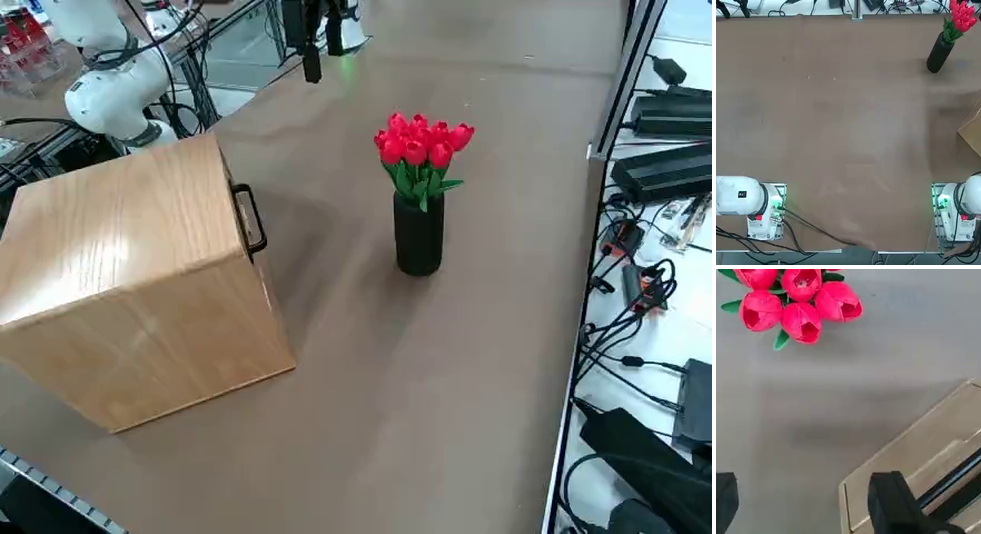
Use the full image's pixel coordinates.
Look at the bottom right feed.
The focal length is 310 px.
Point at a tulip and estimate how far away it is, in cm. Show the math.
Position in the image: (795, 275)
Edge pixels: (781, 282), (821, 282)
Size in the image = 821 - 781 = 40 px
True size ≈ 3.3 cm
Depth = focal length × true size / size in the image = 310 × 3.3 / 40 = 25.6 cm
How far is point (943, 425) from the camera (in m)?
0.518
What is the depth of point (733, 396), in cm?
59.5
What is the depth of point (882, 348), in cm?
57.8
